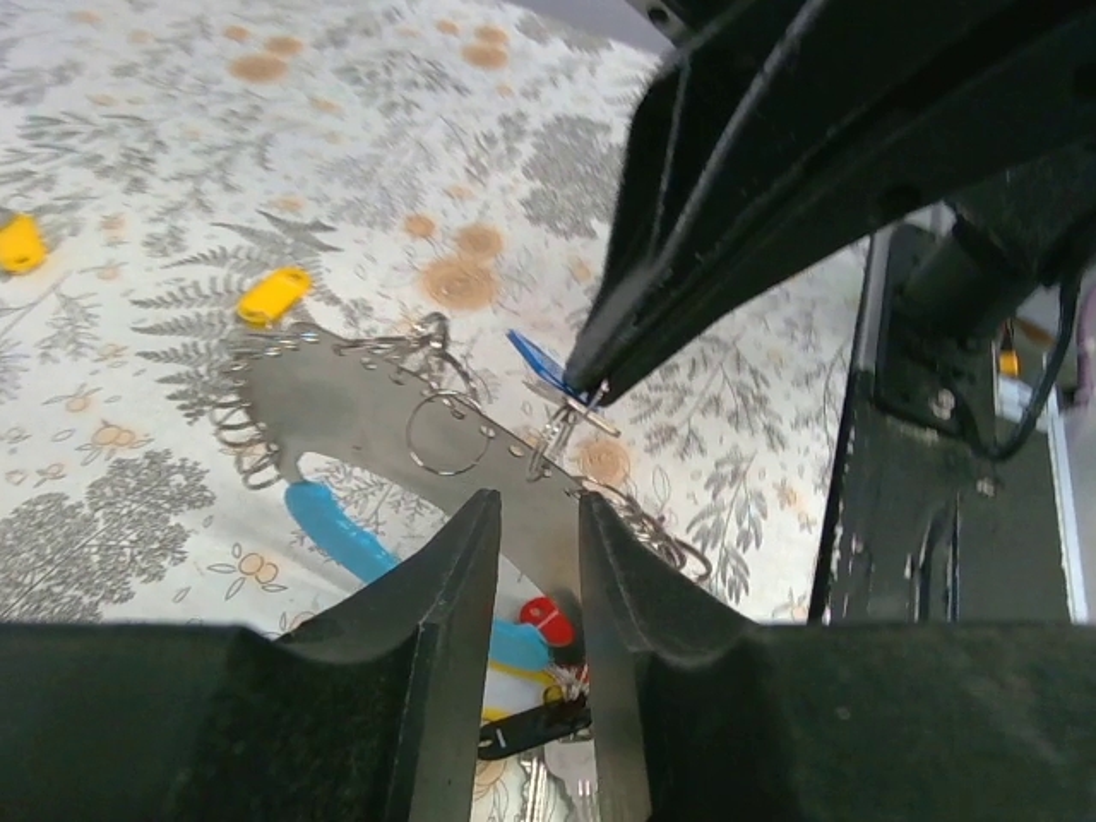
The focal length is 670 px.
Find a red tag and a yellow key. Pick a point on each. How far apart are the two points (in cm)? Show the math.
Red tag: at (542, 615), depth ~ 27.3 cm
Yellow key: at (283, 286), depth ~ 36.0 cm
Difference in the image plane ~ 20.8 cm
Depth difference = 36.0 - 27.3 = 8.7 cm
Straight-line distance = sqrt(difference in the image plane**2 + depth difference**2) = sqrt(20.8**2 + 8.7**2) = 22.5 cm
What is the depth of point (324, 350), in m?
0.35
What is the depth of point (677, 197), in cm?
14.6
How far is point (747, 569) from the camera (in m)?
0.31
